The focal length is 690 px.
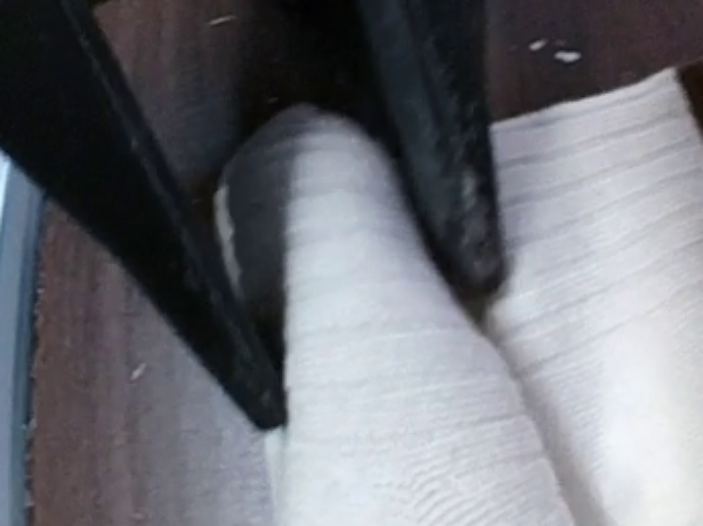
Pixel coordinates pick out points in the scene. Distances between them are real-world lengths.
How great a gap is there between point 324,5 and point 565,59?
5.3 cm

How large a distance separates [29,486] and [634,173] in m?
0.134

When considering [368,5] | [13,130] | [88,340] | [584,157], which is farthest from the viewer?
[88,340]

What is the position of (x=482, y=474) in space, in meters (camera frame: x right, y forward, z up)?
(0.016, 0.081, -0.026)

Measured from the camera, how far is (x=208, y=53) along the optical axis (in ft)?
0.525

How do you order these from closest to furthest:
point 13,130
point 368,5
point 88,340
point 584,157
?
point 13,130
point 368,5
point 584,157
point 88,340

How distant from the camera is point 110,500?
12.6 centimetres

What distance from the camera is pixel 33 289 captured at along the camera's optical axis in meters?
0.152

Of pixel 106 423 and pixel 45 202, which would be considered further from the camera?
pixel 45 202

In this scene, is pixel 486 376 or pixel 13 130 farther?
pixel 486 376

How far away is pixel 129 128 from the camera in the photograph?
0.231 feet

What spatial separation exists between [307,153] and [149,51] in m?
0.081

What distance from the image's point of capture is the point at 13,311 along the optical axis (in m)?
0.150

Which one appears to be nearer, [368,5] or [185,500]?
[368,5]

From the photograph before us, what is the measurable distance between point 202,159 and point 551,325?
0.275ft

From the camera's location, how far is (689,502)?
94mm

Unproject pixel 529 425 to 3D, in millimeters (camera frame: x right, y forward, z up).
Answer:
(24, 90, -22)

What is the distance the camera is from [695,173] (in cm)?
11.0

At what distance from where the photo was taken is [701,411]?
96mm

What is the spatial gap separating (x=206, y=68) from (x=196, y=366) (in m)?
0.072

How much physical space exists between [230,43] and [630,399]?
0.391ft

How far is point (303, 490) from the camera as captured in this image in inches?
3.30

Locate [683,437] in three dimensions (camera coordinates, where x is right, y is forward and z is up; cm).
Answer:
(5.1, 9.6, -2.7)
